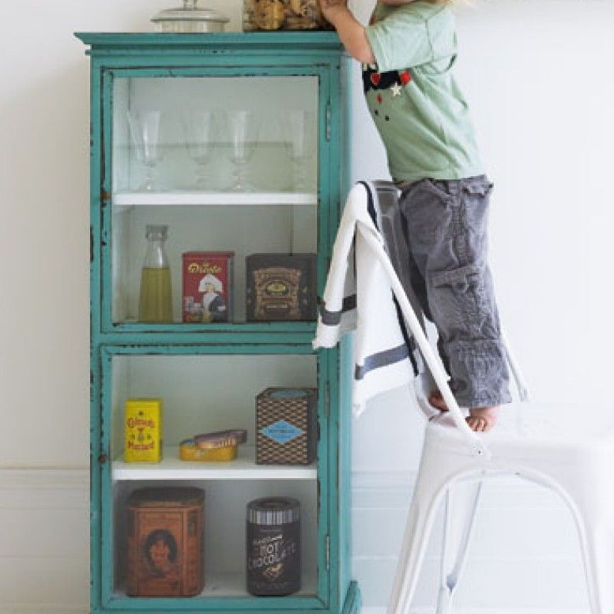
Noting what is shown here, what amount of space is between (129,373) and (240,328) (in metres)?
0.25

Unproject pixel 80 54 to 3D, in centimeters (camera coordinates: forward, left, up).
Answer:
(292, 49, 55)

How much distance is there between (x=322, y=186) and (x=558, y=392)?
2.45 feet

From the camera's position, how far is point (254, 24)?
263 centimetres

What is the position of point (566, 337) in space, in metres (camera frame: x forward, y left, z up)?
(2.95, -0.56, -0.07)

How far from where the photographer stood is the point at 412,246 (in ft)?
8.45

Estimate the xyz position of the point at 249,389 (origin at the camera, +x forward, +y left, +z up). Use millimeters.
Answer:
(2683, 115, -164)

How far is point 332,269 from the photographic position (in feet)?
7.97

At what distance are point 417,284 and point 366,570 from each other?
0.73 m

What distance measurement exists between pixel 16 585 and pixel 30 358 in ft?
1.66

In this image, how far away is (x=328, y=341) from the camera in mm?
2492

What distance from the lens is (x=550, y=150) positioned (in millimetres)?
2917

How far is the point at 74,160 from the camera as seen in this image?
2933mm

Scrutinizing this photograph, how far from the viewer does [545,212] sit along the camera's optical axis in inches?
115

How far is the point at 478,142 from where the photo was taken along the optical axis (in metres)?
2.91

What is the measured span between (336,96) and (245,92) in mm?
178

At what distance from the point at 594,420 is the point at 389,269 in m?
0.51

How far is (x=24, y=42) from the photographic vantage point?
2.91m
